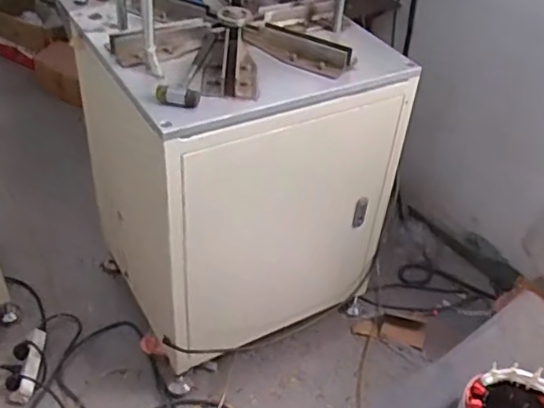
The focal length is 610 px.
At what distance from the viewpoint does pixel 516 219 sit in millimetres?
1658

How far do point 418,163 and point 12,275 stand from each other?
47.32 inches

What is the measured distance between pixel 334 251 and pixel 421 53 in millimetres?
676

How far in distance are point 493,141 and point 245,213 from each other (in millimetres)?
830

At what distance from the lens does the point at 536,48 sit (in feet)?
4.796

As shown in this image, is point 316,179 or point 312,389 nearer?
point 316,179

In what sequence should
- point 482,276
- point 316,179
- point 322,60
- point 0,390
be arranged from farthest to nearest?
point 482,276 → point 0,390 → point 316,179 → point 322,60

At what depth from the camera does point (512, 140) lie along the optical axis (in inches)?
63.71

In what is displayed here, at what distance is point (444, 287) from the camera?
5.589 feet

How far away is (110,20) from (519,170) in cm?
107.8

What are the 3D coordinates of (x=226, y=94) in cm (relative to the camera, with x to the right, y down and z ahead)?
(-7.7, -18.5, 104.8)

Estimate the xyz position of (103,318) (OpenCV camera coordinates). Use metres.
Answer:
(-0.440, 0.300, 1.598)

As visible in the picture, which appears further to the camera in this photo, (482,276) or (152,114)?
(482,276)

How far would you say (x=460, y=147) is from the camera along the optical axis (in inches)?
69.27

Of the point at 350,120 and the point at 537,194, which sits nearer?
the point at 350,120

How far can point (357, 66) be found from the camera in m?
1.176

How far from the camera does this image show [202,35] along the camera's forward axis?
46.25 inches

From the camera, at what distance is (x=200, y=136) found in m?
1.015

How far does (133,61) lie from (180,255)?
0.364 meters

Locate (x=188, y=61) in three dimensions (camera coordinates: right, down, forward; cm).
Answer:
(-15.0, -25.6, 111.2)

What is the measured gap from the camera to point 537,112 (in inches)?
59.59

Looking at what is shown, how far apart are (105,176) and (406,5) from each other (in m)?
0.923

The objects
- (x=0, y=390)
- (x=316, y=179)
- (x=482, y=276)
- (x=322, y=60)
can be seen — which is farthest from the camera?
(x=482, y=276)
